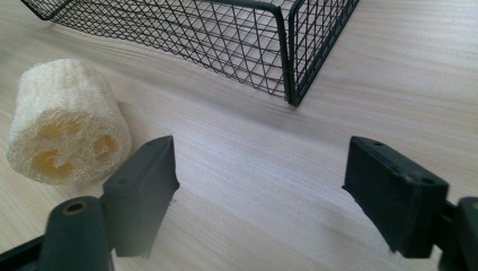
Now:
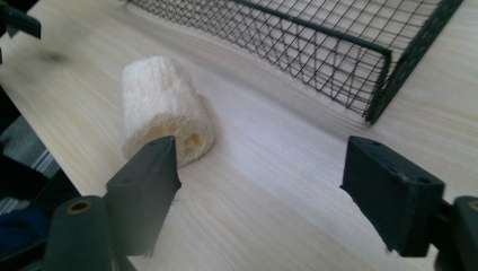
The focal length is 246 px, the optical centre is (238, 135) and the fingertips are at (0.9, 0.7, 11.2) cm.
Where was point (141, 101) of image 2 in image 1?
[33, 100]
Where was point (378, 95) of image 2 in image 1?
[286, 65]
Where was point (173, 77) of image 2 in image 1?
[79, 77]
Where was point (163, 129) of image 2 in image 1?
[58, 129]
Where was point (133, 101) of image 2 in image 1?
[26, 103]
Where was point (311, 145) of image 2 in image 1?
[238, 135]
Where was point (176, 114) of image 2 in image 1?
[73, 110]
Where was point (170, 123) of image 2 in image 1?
[67, 121]
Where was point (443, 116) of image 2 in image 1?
[360, 91]
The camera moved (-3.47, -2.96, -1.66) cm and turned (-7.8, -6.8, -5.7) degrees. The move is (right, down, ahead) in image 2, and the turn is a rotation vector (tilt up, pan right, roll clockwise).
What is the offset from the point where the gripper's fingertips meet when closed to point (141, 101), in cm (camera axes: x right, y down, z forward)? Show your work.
Same point in image 1: (33, 100)
Lens distortion: small
With the camera's turn undone = (33, 100) rotated by (7.8, 6.8, 5.7) degrees = (78, 51)
Parallax in x = 78 − 141 = -63 px
Pixels from centre = 78 − 238 = -160 px
Depth = (focal length × move right − pixels from centre × move ahead) / parallax = (246 × (-3.47) − (-160) × (-1.66)) / (-63) = (-853.62 − 265.6) / (-63) = -1119.22 / (-63) = 17.8 cm
Right of the camera = (x − centre x) × depth / focal length = (141 − 238) × 17.8 / 246 = -7.0 cm
Down from the camera = (y − centre y) × depth / focal length = (101 − 135) × 17.8 / 246 = -2.5 cm
From the fingertips = (right, down, depth) − fingertips = (-7.0, -2.5, 17.8) − (0.9, 0.7, 11.2) = (-7.9, -3.2, 6.6) cm
Is that point where the fingertips would close? no
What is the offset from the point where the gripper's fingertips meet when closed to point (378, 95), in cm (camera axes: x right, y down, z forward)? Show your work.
Same point in image 1: (286, 65)
Lens distortion: small
With the camera's turn undone = (286, 65) rotated by (7.8, 6.8, 5.7) degrees = (330, 31)
Parallax in y = 31 − 95 = -64 px
Pixels from centre = 31 − 135 = -104 px
Depth = (focal length × move down − pixels from centre × move ahead) / parallax = (246 × (-2.96) − (-104) × (-1.66)) / (-64) = (-728.16 − 172.64) / (-64) = -900.8 / (-64) = 14.1 cm
Right of the camera = (x − centre x) × depth / focal length = (378 − 238) × 14.1 / 246 = 8.0 cm
Down from the camera = (y − centre y) × depth / focal length = (95 − 135) × 14.1 / 246 = -2.3 cm
From the fingertips = (right, down, depth) − fingertips = (8.0, -2.3, 14.1) − (0.9, 0.7, 11.2) = (7.1, -3.0, 2.9) cm
Is that point where the fingertips would close? no
